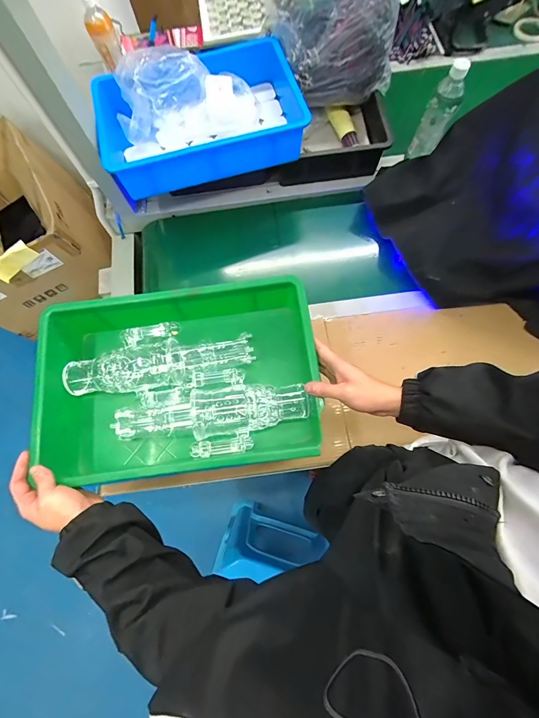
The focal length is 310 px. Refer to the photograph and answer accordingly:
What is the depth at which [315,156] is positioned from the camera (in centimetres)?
71.7

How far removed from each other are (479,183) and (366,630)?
80.0cm

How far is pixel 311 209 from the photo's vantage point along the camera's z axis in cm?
80.7

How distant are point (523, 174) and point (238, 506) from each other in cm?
131.0

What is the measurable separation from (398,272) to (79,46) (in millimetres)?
1089

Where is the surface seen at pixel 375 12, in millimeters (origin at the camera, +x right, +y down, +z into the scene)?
(206, -672, 608)

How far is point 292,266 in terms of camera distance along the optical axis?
2.670 ft

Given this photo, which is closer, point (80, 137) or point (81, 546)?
point (81, 546)

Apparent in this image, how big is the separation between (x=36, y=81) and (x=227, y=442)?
647mm

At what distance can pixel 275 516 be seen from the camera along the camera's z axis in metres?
1.21

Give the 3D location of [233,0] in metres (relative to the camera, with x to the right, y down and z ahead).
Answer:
(-0.100, -1.001, 0.874)

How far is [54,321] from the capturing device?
484mm

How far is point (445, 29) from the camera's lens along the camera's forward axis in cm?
87.7

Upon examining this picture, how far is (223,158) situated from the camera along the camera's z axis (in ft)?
2.12

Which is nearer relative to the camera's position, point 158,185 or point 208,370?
point 208,370

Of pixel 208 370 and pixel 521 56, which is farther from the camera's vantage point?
pixel 521 56

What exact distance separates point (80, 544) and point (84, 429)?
201 mm

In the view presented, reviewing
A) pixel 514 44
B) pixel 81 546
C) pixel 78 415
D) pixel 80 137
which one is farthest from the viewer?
pixel 514 44

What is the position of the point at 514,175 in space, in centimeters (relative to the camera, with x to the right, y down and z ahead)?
(48.6, -36.5, 62.2)

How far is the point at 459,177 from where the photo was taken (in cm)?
71.3

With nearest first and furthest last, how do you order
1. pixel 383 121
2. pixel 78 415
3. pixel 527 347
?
pixel 78 415
pixel 527 347
pixel 383 121

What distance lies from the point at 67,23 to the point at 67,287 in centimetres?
70.1

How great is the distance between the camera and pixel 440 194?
0.73 m
